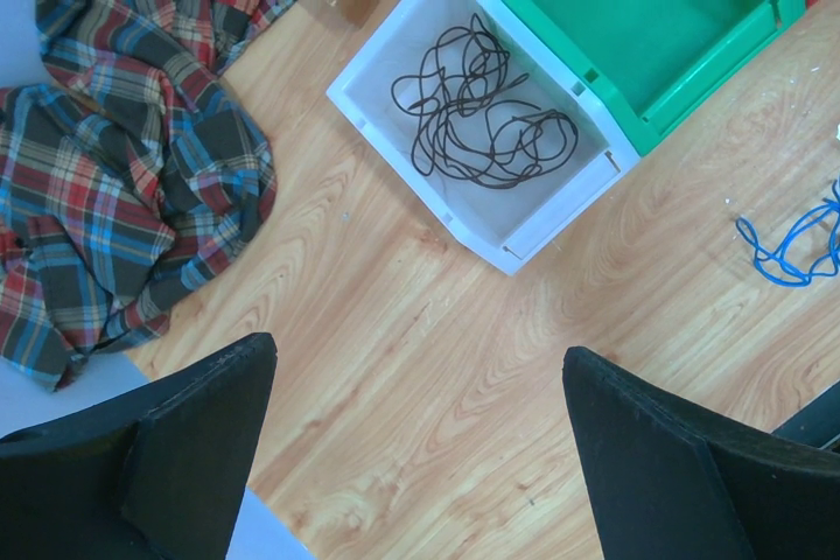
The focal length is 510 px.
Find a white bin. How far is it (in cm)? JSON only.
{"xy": [536, 210], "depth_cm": 35.5}
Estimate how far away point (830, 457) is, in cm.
7.0
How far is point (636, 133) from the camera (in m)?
0.320
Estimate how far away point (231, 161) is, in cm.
44.6
